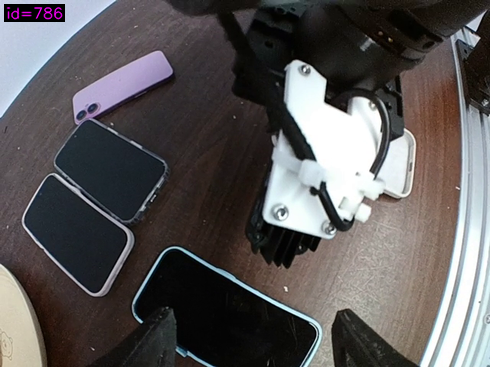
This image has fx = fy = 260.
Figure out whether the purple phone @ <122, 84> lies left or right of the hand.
left

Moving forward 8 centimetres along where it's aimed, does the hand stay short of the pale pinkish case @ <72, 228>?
yes

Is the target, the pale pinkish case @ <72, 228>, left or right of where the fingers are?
left

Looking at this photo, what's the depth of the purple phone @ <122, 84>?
29.0 centimetres

